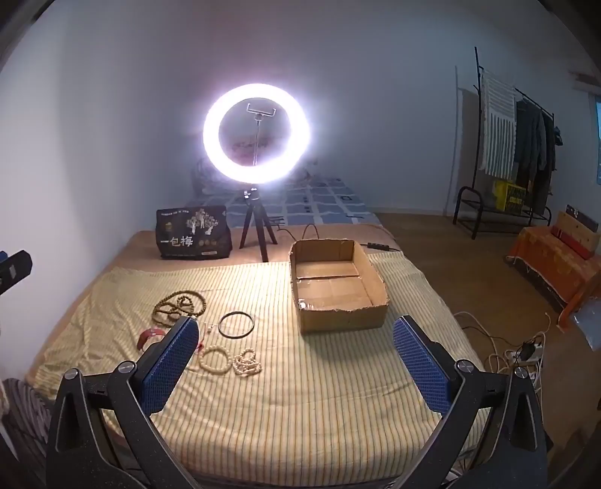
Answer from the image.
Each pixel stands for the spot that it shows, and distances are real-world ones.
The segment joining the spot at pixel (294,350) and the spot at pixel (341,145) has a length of one hundred seventy-three centimetres.
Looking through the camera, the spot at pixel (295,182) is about one hundred thirty-nine centimetres away.
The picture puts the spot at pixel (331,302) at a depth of forty-seven centimetres.
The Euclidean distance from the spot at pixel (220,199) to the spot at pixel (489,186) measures two hundred fifty centimetres.
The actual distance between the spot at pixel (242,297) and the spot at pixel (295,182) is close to one hundred four centimetres.
